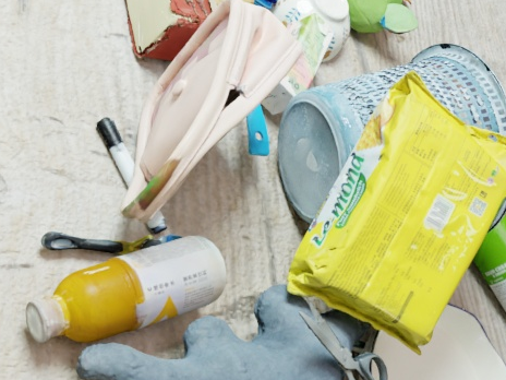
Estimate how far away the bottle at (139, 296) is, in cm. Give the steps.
Opposite edges: (27, 326), (224, 261)
Actual size ≈ 18.8 cm
Apparent size = √((224 - 27)² + (326 - 261)²) = 207 px
Focal length ≈ 1000 px
Distance = focal length × actual size / apparent size = 1000 × 18.8 / 207 = 90.8 cm
